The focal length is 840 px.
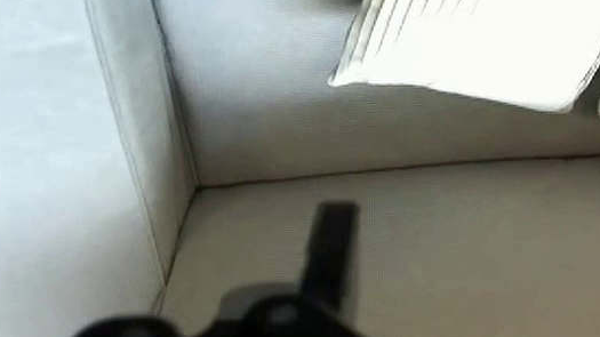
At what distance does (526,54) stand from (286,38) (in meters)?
0.256

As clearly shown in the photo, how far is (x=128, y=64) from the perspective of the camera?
0.854m

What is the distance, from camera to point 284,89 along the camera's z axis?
92.9 cm

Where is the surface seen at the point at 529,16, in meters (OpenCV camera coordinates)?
(0.215, -0.142, 0.761)

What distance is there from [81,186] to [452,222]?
15.48 inches

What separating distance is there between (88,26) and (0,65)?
9.1 centimetres

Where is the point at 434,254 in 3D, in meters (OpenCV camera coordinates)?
(0.147, 0.093, 0.902)

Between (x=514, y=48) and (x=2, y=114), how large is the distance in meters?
0.493

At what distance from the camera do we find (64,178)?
880 mm

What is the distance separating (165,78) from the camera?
926 mm

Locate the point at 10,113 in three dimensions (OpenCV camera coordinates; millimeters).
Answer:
(-271, -53, 841)

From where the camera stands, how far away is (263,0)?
87.3cm

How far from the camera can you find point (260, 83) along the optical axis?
0.925m

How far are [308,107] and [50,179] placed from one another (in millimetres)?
275

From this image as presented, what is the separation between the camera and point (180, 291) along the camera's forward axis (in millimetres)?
948

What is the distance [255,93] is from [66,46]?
208 mm

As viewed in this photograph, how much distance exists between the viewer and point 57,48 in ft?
2.655

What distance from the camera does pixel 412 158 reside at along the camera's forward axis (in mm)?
981
